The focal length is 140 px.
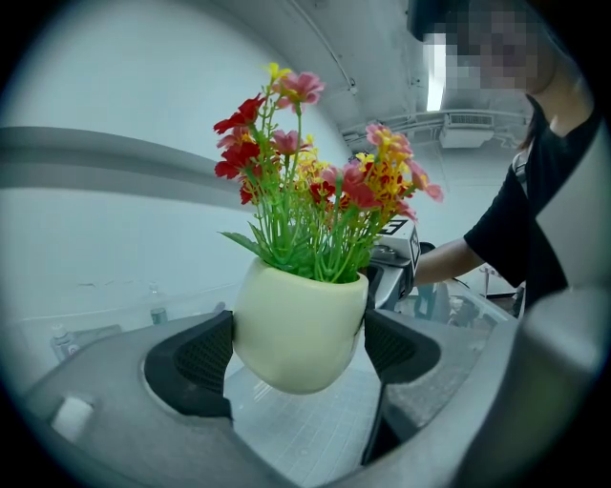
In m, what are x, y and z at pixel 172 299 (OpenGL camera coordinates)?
(-0.220, -0.101, -0.188)

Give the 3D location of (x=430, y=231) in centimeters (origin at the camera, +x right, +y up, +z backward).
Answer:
(228.0, 17.3, -205.7)

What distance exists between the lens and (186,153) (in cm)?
43.6

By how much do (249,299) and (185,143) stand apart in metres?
0.696

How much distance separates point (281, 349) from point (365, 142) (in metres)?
3.258

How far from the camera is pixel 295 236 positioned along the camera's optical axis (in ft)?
0.284

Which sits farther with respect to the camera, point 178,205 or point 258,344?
point 178,205

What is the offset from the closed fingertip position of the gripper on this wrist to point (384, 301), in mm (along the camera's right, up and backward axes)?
(66, -1, -3)

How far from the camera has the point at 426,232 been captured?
210.3 centimetres

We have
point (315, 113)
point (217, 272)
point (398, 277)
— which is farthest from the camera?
point (315, 113)

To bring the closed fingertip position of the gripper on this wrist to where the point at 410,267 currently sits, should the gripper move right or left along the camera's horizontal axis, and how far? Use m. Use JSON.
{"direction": "right", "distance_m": 0.129}

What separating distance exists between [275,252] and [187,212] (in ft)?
2.365

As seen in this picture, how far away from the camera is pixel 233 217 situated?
77.9cm

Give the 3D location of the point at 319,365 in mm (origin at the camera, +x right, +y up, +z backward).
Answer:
(10, -68, -64)

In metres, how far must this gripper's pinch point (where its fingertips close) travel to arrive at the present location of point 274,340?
0.051

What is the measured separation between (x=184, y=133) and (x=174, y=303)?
0.638 meters

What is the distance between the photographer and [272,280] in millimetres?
69

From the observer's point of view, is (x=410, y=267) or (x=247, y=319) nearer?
(x=247, y=319)

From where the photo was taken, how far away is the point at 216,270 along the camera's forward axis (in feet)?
2.227

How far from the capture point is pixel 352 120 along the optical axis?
1.888m

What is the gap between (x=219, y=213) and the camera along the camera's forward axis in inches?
27.79

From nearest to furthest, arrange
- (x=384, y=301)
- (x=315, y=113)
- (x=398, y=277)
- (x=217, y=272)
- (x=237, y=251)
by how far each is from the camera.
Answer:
(x=384, y=301)
(x=398, y=277)
(x=217, y=272)
(x=237, y=251)
(x=315, y=113)

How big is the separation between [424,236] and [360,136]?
2.145 m

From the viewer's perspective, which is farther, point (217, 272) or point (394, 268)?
point (217, 272)

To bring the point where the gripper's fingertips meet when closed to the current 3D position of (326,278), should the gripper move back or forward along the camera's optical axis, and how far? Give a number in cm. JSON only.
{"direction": "back", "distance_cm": 2.6}

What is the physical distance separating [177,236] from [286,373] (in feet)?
2.373

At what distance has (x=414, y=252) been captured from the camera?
16.8 cm
